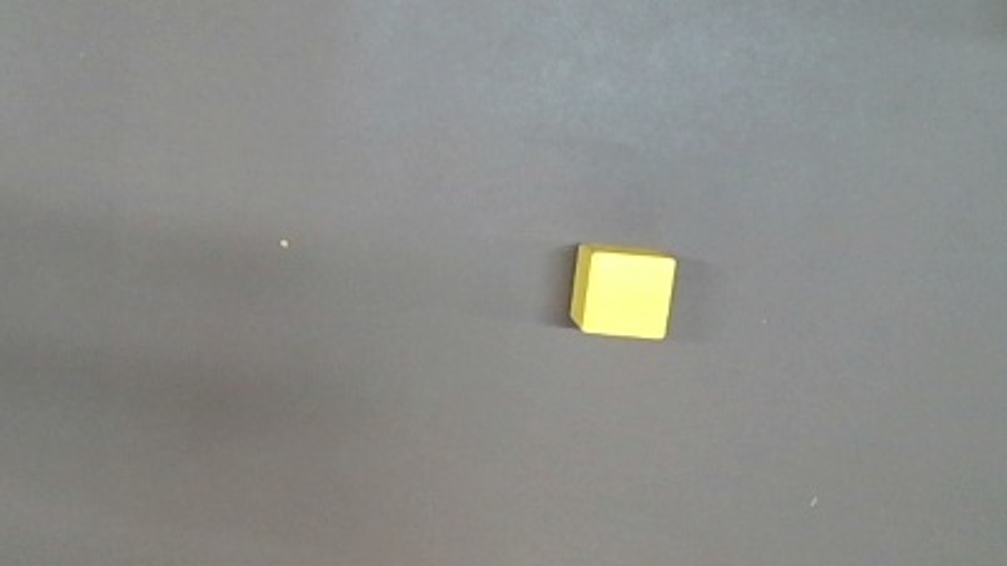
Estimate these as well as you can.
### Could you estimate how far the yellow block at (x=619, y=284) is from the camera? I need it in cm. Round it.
57 centimetres

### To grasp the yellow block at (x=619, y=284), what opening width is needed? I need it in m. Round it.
0.06 metres

